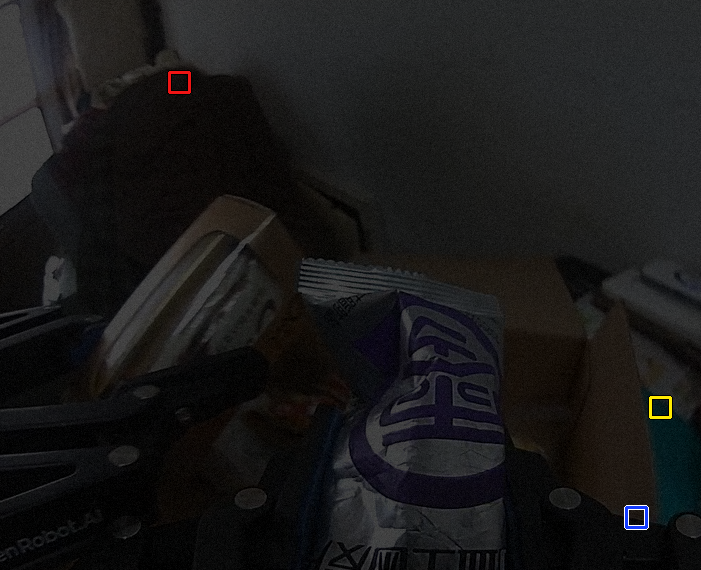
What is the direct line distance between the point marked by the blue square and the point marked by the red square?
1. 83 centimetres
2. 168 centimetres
1
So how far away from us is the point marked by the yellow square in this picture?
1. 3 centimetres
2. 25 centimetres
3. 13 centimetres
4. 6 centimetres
2
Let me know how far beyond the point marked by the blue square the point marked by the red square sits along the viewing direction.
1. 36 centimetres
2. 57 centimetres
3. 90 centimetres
2
